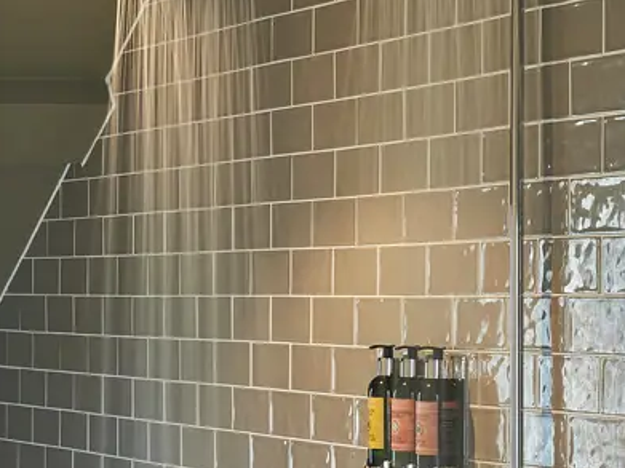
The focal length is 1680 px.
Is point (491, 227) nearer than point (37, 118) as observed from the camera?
Yes

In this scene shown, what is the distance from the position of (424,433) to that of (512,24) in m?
0.68

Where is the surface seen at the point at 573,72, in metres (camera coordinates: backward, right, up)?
(-2.57, 0.40, 0.25)

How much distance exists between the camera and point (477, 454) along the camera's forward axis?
273 centimetres

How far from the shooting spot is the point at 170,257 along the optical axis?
11.2 feet

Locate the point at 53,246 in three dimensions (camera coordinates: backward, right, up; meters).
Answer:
(-3.61, -0.52, -0.03)

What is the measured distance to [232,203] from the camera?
11.0 ft

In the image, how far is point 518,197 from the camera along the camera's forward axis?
2.62 meters

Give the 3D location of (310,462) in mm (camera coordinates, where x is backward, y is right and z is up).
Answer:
(-3123, -2, -421)

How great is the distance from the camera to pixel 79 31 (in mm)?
3093

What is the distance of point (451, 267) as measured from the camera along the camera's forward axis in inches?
109

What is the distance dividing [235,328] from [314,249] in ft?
0.97

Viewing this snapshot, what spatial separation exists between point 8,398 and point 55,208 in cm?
57

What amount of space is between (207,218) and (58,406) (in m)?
0.64

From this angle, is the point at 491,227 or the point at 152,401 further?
the point at 152,401

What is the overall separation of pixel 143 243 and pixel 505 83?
39.7 inches

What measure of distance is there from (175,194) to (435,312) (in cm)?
75

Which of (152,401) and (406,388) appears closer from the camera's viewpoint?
(406,388)

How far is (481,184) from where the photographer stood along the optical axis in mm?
2693

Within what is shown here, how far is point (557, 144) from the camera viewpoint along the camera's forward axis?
2601 millimetres

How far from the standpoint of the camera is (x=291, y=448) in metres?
3.18
